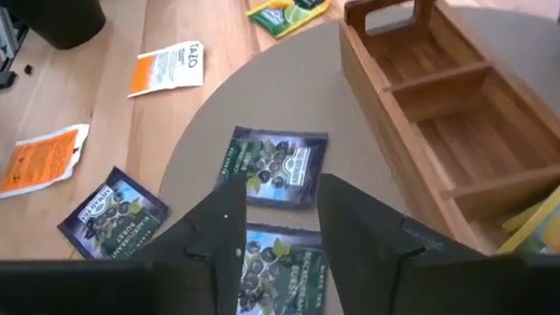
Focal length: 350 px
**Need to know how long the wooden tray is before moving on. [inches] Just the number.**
6.7

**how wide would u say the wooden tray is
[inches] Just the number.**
3.6

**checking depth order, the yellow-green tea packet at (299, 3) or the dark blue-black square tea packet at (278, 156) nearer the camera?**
dark blue-black square tea packet

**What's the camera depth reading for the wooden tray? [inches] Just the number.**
8.9

